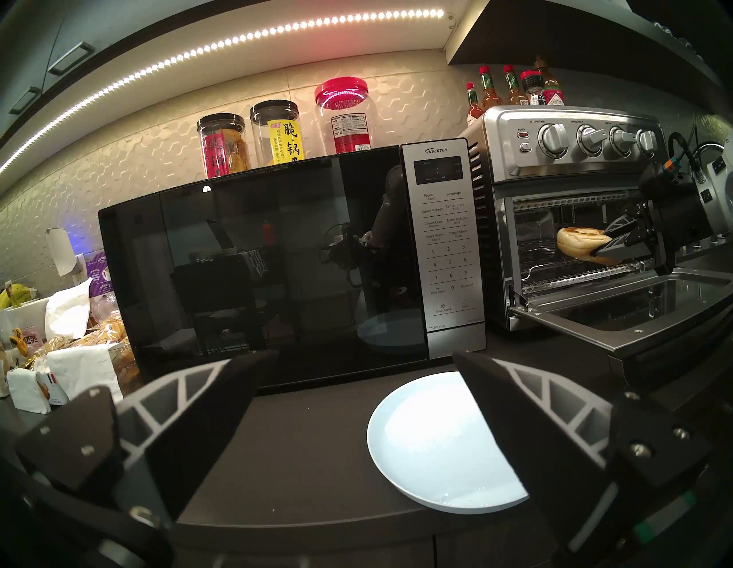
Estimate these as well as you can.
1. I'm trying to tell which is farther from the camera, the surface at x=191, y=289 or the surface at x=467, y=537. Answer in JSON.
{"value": "surface at x=191, y=289"}
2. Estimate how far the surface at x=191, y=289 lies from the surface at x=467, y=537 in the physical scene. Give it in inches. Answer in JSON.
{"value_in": 16.1}
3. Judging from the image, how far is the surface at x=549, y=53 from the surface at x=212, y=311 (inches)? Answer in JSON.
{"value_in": 38.7}
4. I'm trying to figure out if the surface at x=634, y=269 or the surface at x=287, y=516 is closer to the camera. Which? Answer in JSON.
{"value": "surface at x=287, y=516"}
